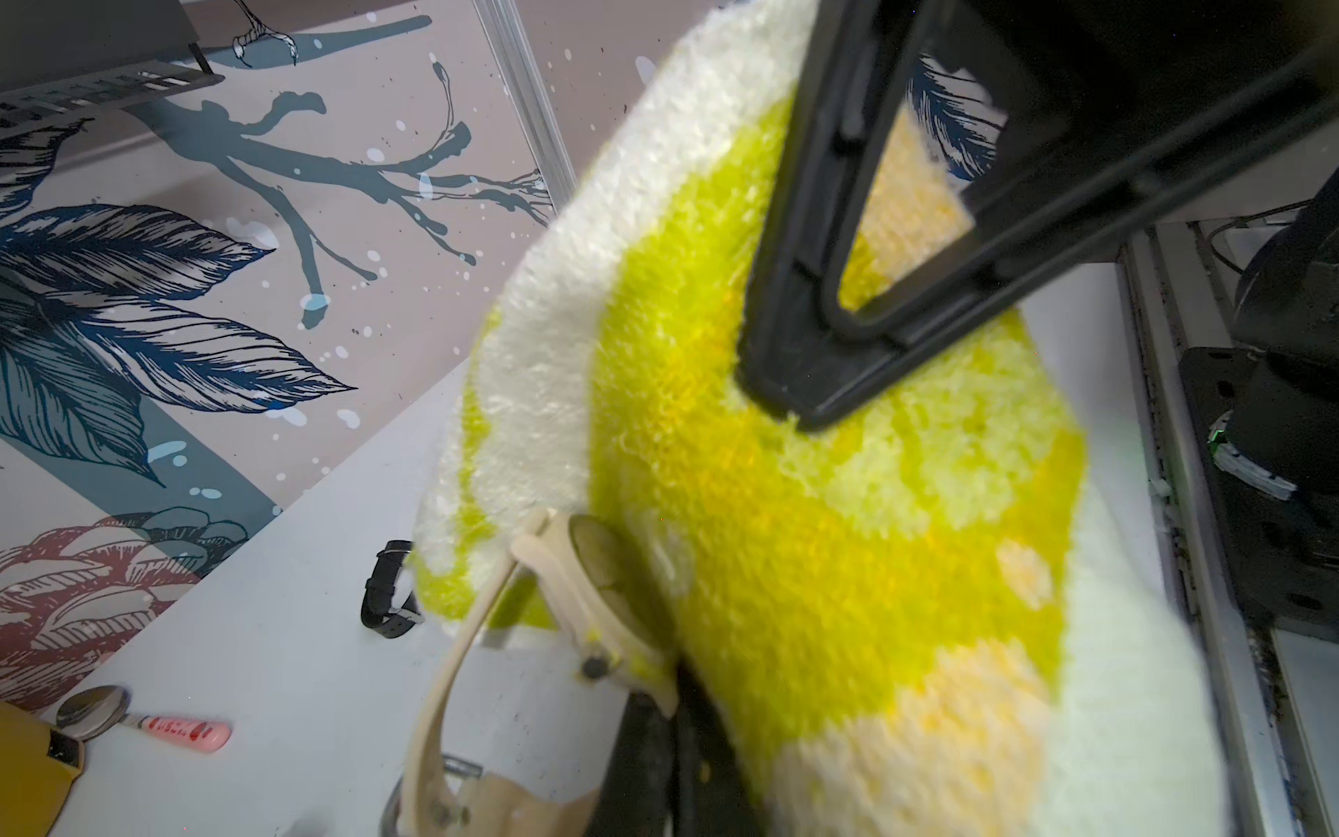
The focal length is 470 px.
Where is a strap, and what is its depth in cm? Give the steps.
Pixel: (388, 620)
Opposite edges: (382, 550), (394, 637)
Size in pixels = √((394 − 382)² + (637 − 550)²) = 88 px
Real size ≈ 6.5 cm
Distance = focal length × real size / size in pixels = 470 × 6.5 / 88 = 34.7 cm
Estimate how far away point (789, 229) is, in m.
0.061
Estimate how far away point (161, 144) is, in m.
0.436
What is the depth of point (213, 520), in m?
0.493
